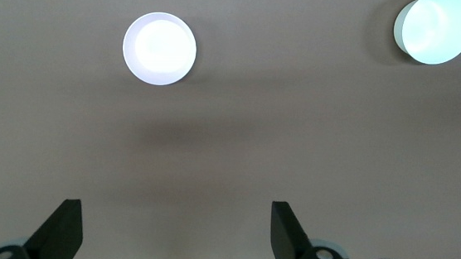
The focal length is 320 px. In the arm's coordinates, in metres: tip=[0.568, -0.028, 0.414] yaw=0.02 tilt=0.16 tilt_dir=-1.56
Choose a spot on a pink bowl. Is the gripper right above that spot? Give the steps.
Pink bowl: pixel (159, 48)
Going straight down, the gripper lands at: (192, 66)
Error right in the picture: about -0.057 m
Error up in the picture: about 0.029 m
Picture right, in the arm's axes = (cos(yaw), sin(yaw)) = (cos(0.02), sin(0.02)) = (1.000, 0.020)
Picture up, in the arm's axes = (-sin(yaw), cos(yaw)) = (-0.020, 1.000)
Move = error right * picture right + error up * picture up = -0.057 * (1.000, 0.020) + 0.029 * (-0.020, 1.000) = (-0.058, 0.028) m
New position = tip + move = (0.568, -0.028) + (-0.058, 0.028) = (0.510, 0.000) m
Length of the move = sqrt((-0.058)^2 + 0.028^2) = 0.064 m
Lined up (within 0.02 m)? 0.064 >= 0.02, so no
